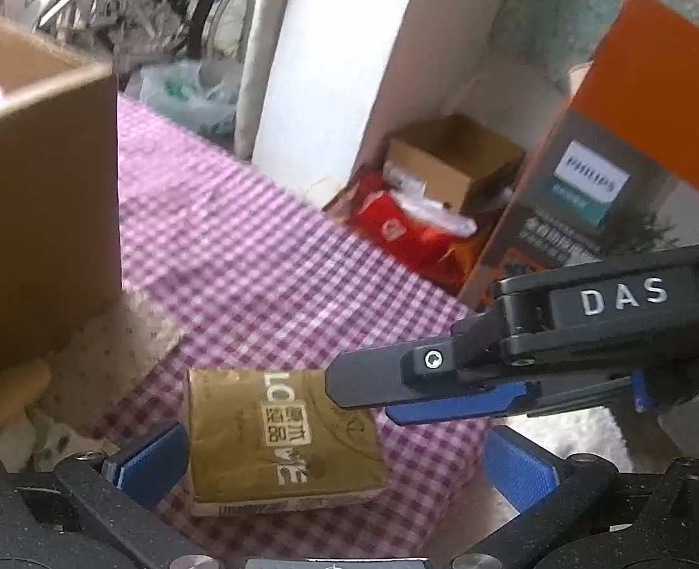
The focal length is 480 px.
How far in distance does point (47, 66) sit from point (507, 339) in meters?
0.208

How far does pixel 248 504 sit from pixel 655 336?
0.451ft

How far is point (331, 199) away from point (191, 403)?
91.3 cm

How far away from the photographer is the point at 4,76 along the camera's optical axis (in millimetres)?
191

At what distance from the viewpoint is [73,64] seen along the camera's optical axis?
15.3 cm

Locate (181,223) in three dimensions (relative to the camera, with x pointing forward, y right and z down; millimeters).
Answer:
(273, -100, -37)

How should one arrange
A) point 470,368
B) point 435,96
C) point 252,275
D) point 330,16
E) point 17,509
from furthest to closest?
point 435,96, point 330,16, point 252,275, point 470,368, point 17,509

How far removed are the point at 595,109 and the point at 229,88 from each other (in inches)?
35.68

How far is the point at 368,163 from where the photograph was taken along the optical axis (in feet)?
3.392

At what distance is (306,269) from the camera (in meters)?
0.275

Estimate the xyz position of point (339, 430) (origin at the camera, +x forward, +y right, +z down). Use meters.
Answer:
(0.175, -0.004, 0.055)

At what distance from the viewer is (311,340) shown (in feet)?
0.784

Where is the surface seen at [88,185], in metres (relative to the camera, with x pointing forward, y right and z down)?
(0.163, -0.100, -0.040)

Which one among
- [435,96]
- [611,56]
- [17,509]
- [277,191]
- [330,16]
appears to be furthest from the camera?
[435,96]

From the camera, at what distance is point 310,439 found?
6.66 inches

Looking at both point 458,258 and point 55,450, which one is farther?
point 458,258

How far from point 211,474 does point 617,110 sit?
0.622m

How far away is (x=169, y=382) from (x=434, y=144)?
992 mm

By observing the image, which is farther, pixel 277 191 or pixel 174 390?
pixel 277 191

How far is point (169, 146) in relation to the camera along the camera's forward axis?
33.1 cm

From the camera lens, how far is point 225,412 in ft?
0.546

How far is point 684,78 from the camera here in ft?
1.418

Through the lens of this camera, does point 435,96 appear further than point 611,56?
Yes
